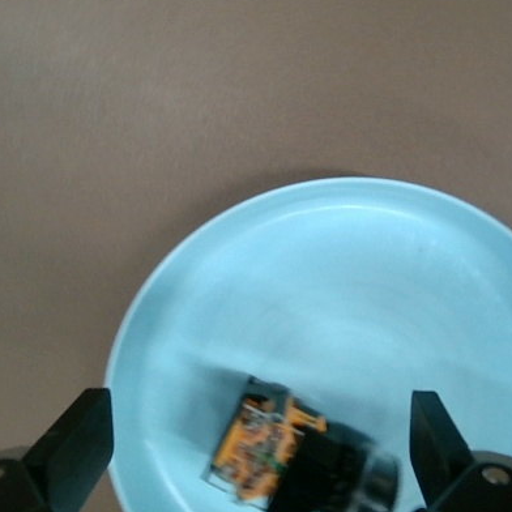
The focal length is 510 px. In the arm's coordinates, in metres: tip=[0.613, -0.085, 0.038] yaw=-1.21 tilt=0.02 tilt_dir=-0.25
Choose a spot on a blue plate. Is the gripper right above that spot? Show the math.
Blue plate: at (485, 299)
Spot straight below the gripper: (266, 375)
Gap right in the image ≈ 0.087 m
Gap up in the image ≈ 0.029 m
Image right, in the arm's axes = (cos(yaw), sin(yaw)) = (cos(-1.21), sin(-1.21)) = (0.353, -0.936)
Image up, in the arm's axes = (-sin(yaw), cos(yaw)) = (0.936, 0.353)
Move = gap right × image right + gap up × image up = 0.087 × (0.353, -0.936) + 0.029 × (0.936, 0.353) = (0.058, -0.071) m
Target = tip + move = (0.613, -0.085) + (0.058, -0.071) = (0.671, -0.156) m
Length of the move = √(0.058² + (-0.071)²) = 0.092 m
Lined up (within 0.02 m)? 0.092 ≥ 0.02, so no
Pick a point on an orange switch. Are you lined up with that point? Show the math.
Orange switch: at (295, 466)
Spot straight below the gripper: (266, 375)
Gap right in the image ≈ 0.011 m
Gap up in the image ≈ -0.025 m
Image right, in the arm's axes = (cos(yaw), sin(yaw)) = (cos(-1.21), sin(-1.21)) = (0.353, -0.936)
Image up, in the arm's axes = (-sin(yaw), cos(yaw)) = (0.936, 0.353)
Move = gap right × image right + gap up × image up = 0.011 × (0.353, -0.936) + (-0.025) × (0.936, 0.353) = (-0.020, -0.019) m
Target = tip + move = (0.613, -0.085) + (-0.020, -0.019) = (0.593, -0.104) m
Length of the move = √((-0.020)² + (-0.019)²) = 0.028 m
Lined up (within 0.02 m)? 0.028 ≥ 0.02, so no
